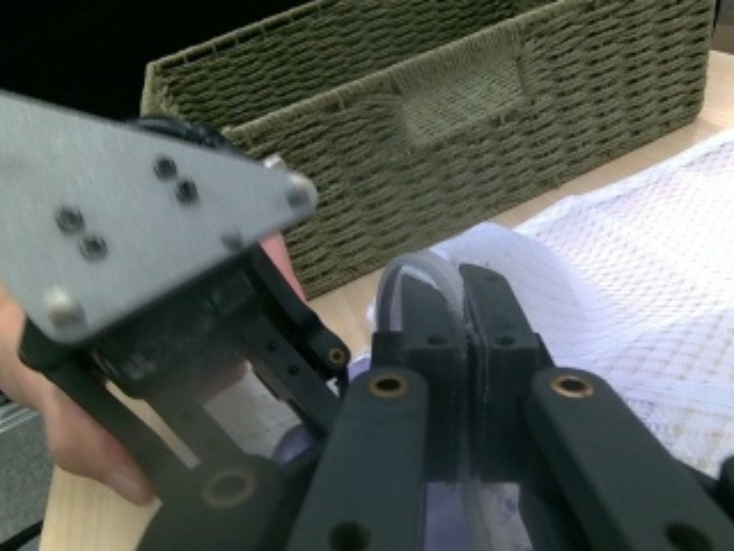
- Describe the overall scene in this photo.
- Black gripper jaws reach over a light wooden table, holding a pale, curved strip. A woven greenish basket stands behind them, with white mesh material spread out on the right. On the left, a person's hand is next to another mechanical device with a grey metal plate.
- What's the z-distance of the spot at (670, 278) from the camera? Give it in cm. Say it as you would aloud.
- Twenty-six centimetres.
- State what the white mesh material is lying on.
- A light wooden table
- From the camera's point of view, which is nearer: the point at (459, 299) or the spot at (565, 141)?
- The point at (459, 299).
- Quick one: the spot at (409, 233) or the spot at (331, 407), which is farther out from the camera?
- The spot at (409, 233).
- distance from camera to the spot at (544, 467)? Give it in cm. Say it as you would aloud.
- Seven centimetres.
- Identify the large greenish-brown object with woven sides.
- It is a rectangular woven basket.
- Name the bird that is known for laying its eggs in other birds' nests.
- The cuckoo
